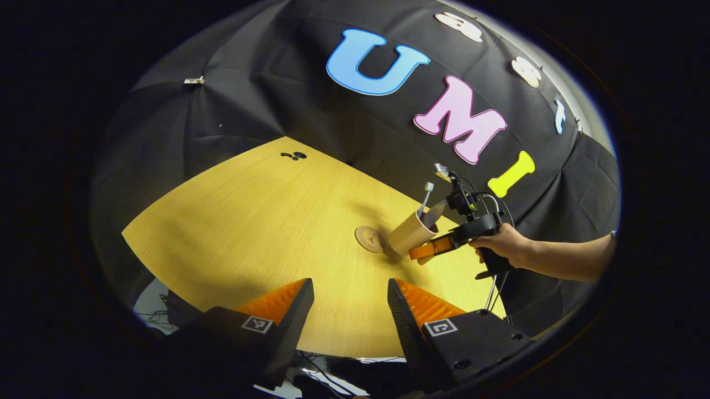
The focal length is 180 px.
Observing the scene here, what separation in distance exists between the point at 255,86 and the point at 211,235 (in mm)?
616

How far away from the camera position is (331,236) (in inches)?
14.73

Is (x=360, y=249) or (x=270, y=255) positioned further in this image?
(x=360, y=249)

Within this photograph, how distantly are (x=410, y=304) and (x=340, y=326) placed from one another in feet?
0.609

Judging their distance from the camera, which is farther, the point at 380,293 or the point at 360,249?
the point at 360,249

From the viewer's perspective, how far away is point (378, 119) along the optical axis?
0.592 metres

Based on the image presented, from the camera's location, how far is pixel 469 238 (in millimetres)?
263

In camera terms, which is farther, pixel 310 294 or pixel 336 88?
pixel 336 88

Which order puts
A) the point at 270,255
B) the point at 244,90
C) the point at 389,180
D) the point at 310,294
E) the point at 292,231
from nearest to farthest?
the point at 310,294, the point at 270,255, the point at 292,231, the point at 244,90, the point at 389,180

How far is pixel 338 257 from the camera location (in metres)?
0.336

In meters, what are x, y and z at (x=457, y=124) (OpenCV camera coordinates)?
(0.404, -0.359, 0.547)

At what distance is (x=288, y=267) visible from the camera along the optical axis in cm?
26.0

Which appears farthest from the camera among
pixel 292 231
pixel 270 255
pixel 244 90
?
pixel 244 90

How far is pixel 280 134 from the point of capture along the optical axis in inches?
25.94

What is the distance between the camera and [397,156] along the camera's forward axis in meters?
0.693

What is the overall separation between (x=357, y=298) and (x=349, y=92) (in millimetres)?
686

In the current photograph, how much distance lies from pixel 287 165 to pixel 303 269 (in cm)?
37.5

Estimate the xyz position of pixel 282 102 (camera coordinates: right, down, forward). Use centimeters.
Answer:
(-27.8, -44.4, 53.4)

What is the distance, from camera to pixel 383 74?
1.485 feet

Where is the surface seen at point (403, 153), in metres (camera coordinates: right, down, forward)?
(0.197, -0.236, 0.679)

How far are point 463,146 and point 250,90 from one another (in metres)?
0.877

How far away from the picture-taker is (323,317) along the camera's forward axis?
21.5cm

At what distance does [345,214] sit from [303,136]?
45.5 cm
